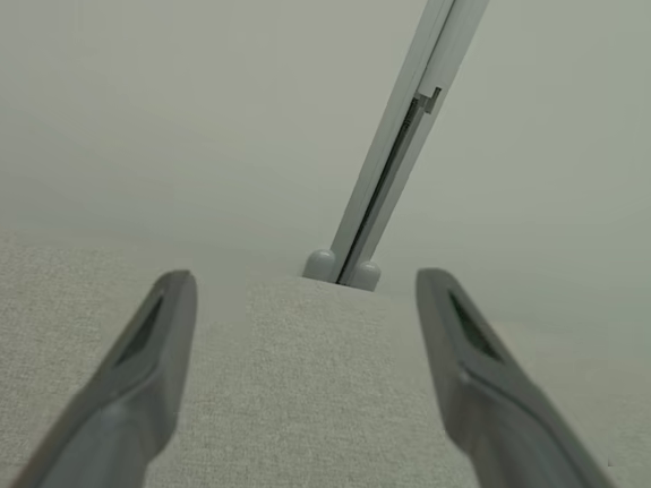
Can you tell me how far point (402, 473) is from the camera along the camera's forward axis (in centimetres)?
29.2

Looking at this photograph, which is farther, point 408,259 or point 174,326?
point 408,259

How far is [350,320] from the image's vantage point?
422 mm

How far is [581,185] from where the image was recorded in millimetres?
809

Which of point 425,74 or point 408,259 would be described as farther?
point 408,259

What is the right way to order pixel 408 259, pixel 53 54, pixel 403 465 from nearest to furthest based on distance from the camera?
pixel 403 465
pixel 53 54
pixel 408 259

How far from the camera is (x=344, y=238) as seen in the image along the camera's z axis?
0.811 meters

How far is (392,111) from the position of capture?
2.383ft

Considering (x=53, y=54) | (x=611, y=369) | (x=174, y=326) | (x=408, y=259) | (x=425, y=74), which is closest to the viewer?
(x=174, y=326)

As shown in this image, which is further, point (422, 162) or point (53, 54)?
point (422, 162)

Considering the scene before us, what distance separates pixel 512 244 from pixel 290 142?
0.374 meters

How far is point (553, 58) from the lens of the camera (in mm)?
712

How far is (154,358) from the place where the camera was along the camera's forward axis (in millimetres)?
83

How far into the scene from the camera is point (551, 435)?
0.070 metres

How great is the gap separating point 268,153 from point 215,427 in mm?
497

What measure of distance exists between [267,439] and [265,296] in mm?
149

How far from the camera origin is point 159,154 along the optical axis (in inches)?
27.81

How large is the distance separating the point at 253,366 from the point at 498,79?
1.796 feet

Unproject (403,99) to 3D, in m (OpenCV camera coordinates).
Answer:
(0.100, -0.187, 0.721)

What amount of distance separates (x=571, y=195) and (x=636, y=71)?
0.184 meters

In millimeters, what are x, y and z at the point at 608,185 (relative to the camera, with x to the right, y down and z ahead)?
(413, -86, 815)

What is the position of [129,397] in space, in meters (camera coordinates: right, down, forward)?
(-0.027, 0.022, 0.077)

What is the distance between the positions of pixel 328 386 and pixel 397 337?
0.327 ft
